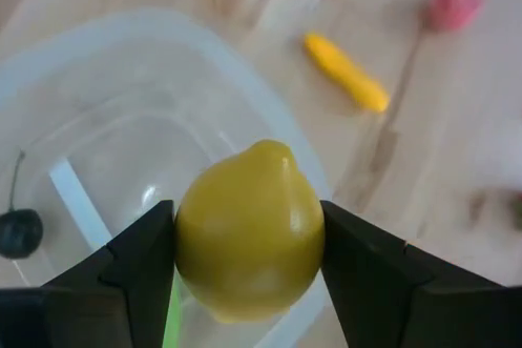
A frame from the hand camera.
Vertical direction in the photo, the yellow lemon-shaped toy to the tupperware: up.
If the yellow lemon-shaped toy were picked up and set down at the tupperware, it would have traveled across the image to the left.
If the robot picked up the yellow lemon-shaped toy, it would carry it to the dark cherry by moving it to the left in the frame.
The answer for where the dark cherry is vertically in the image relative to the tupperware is down.
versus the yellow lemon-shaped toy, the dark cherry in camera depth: farther
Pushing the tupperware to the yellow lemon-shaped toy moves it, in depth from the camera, closer
